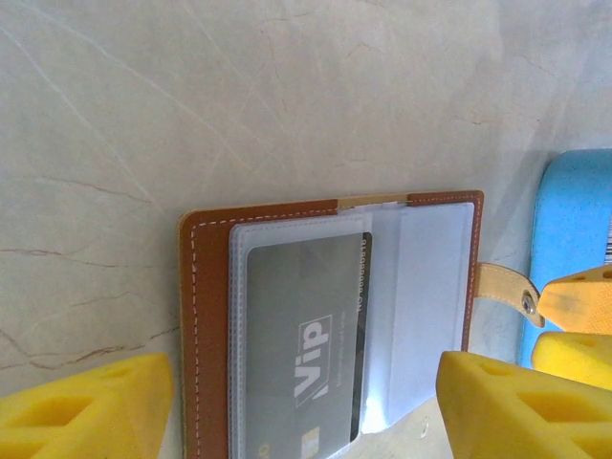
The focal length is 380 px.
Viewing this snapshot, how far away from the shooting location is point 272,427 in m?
0.121

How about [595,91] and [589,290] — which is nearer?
[589,290]

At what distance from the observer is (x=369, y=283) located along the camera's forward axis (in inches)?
5.51

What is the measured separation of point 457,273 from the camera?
18.1 cm

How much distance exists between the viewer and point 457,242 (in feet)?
0.579

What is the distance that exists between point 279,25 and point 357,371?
0.124 meters

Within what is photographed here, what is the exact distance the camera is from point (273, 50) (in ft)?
0.372

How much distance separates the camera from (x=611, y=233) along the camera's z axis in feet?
0.729

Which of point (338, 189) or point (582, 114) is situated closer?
point (338, 189)

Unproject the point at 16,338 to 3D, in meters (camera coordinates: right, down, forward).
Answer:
(-0.063, 0.024, 0.083)

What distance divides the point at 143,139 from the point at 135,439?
6.8cm

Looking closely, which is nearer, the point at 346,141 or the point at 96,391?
the point at 96,391

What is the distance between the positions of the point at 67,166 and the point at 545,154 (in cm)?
28.7

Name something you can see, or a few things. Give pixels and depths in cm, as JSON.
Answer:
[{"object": "grey VIP card", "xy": [301, 354], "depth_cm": 12.3}]

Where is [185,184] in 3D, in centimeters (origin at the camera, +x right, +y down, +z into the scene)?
(-3.1, -1.3, 10.2)

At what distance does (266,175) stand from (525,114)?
0.640ft

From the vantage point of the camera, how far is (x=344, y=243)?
128 mm

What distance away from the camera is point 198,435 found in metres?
0.106
